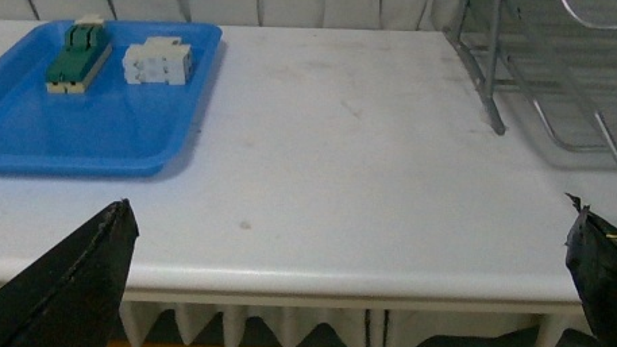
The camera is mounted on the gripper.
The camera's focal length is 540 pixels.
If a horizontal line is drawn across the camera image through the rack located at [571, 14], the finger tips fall below it.
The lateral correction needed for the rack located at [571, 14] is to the right.
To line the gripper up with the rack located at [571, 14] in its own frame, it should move 23 cm to the right and 10 cm down.
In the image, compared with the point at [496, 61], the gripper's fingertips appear lower.
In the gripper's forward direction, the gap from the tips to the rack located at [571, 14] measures 36 cm.
